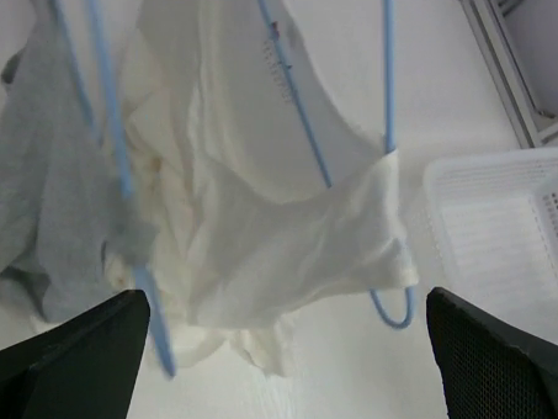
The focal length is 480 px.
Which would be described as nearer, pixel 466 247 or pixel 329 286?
pixel 329 286

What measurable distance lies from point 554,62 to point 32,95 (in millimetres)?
875

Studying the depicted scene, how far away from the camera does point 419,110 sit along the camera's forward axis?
2.551 ft

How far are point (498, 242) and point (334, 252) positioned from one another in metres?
0.560

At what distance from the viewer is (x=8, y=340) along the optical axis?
0.467m

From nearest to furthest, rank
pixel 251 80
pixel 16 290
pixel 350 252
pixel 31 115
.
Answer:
pixel 350 252 → pixel 31 115 → pixel 251 80 → pixel 16 290

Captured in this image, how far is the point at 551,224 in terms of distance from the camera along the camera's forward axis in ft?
2.566

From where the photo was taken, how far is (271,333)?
553 mm

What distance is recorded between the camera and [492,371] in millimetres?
99

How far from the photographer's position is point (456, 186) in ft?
2.198

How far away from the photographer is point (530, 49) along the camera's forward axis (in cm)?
90.5

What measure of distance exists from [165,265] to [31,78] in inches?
9.63

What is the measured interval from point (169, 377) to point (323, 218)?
0.326 meters

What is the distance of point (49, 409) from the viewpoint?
0.289ft

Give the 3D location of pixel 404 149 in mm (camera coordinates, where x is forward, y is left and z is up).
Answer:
(739, -191, 90)

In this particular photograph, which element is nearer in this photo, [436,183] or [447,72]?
[436,183]

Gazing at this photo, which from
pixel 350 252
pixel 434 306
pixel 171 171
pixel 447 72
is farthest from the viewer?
pixel 447 72

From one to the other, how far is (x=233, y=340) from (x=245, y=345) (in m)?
0.015

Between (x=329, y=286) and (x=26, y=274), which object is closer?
(x=329, y=286)

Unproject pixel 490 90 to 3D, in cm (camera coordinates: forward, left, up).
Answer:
(85.9, -37.4, 20.9)

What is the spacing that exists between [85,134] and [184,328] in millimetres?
300

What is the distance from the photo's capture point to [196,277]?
50.0 centimetres

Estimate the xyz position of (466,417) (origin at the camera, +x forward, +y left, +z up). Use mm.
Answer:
(113, -45, -50)
